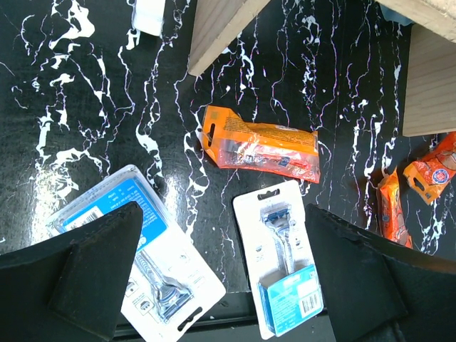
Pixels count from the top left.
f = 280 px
How big is the sideways gap from the hand to the orange pouch @ (236, 144), and which way?
Answer:
right by 1.0 centimeters
Guess how far the orange pouch @ (236, 144) is from the lens.
[A] 33.2 centimeters [B] 55.8 centimeters
Answer:
[A] 33.2 centimeters
